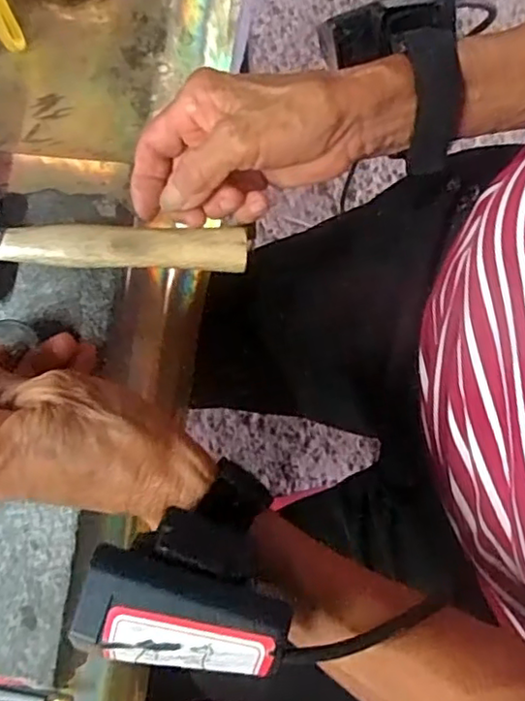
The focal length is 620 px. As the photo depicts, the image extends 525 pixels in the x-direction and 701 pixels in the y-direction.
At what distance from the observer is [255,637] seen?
19.3cm

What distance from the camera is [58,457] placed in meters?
0.226

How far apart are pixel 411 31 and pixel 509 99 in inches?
2.34

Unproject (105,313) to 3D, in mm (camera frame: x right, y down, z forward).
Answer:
(-84, -20, 328)

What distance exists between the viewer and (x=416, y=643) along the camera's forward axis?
8.67 inches

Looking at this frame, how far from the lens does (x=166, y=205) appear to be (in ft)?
1.051

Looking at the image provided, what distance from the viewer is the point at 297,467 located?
0.896 metres

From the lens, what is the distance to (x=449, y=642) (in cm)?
22.4

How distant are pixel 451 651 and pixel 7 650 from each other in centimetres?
19.5

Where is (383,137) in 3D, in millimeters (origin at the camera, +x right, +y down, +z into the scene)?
(59, -105, 304)

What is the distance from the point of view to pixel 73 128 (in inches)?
16.87

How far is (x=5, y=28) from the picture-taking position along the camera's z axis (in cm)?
42.0

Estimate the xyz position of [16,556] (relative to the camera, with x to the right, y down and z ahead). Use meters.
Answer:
(-0.116, 0.097, 0.291)

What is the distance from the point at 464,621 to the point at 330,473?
659 mm

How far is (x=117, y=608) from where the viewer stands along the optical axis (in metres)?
0.197

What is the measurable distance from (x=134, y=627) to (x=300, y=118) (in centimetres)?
21.9
